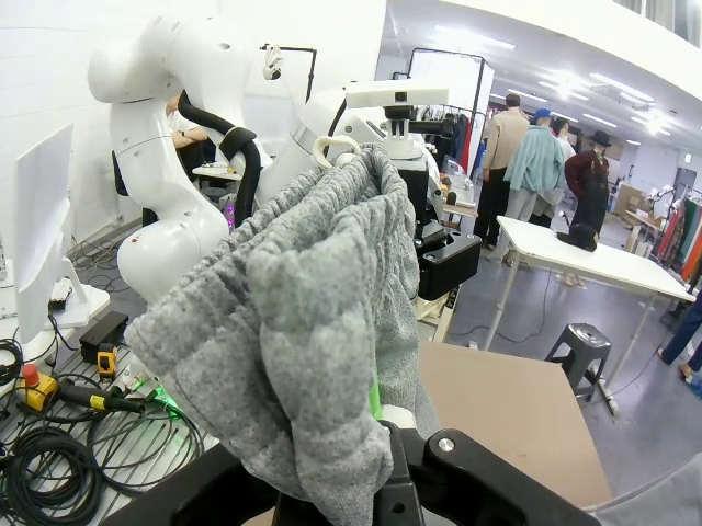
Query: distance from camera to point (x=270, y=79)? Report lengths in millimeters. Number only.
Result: 2266
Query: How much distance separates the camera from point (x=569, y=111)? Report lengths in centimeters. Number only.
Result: 582.2
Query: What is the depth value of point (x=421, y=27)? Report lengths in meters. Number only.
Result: 4.383
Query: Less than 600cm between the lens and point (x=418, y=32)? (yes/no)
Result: Yes
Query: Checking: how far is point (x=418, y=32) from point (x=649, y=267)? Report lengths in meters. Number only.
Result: 4.271
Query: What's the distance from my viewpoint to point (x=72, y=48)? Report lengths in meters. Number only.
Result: 1.957
